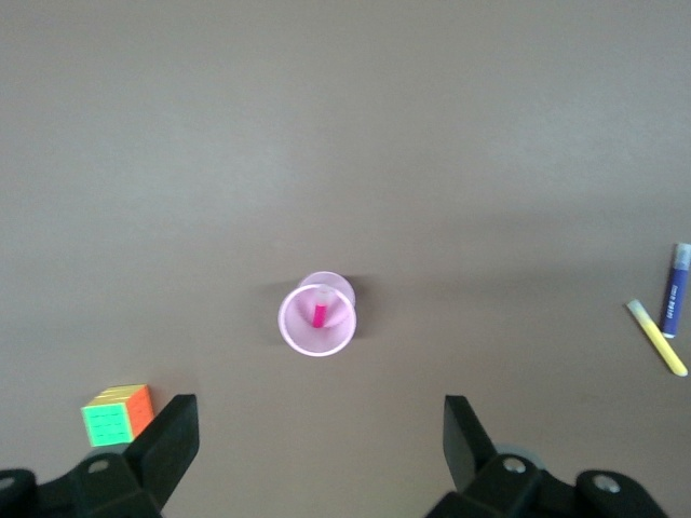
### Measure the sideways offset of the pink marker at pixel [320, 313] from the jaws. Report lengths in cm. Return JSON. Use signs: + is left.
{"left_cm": 2.9}

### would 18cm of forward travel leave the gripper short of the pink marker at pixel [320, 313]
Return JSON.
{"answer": true}

